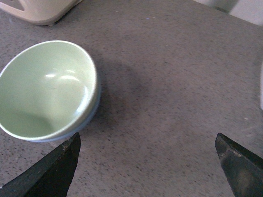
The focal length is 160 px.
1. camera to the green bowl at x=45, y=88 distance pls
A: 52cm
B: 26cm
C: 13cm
B
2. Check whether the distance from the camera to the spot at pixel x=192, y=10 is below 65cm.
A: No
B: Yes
B
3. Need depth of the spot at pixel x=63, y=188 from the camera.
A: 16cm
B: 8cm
B
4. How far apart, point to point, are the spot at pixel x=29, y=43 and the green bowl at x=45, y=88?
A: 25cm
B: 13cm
B
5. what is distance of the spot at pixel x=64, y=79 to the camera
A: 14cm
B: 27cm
B
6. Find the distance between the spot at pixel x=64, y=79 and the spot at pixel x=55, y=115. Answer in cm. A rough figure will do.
6cm
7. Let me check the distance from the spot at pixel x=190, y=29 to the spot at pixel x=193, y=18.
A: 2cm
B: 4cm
B
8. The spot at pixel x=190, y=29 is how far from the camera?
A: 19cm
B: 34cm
B
